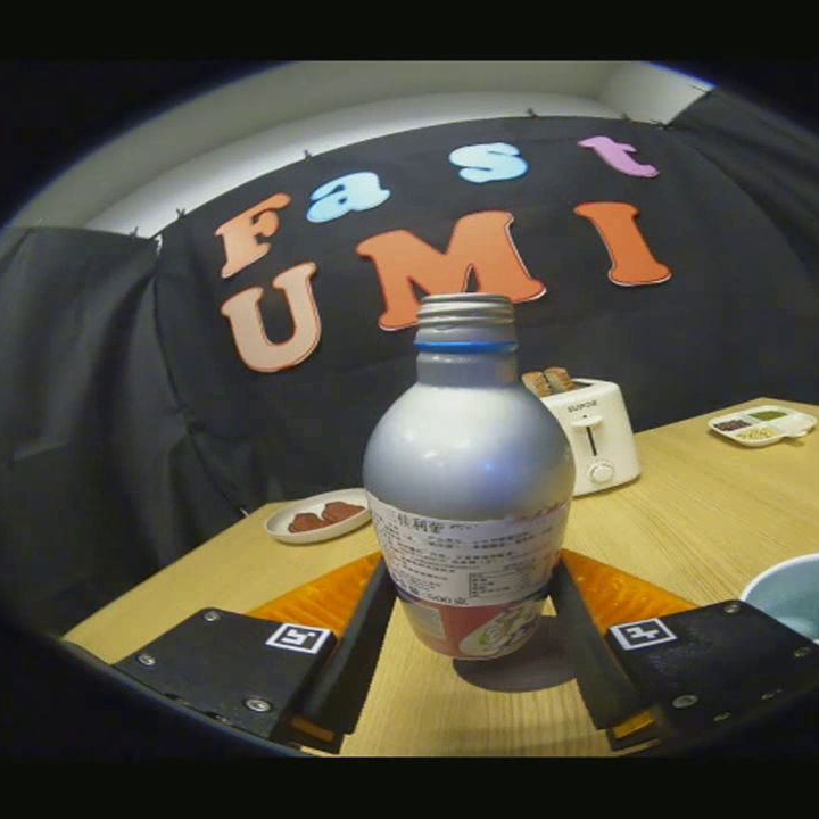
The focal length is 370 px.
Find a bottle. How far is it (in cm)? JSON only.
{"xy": [466, 456], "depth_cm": 9.2}
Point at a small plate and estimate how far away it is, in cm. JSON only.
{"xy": [350, 496], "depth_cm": 61.5}
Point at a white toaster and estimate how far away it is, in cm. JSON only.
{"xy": [588, 407], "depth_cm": 39.5}
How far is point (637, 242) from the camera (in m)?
0.59
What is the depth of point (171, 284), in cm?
72.5
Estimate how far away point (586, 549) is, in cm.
31.2
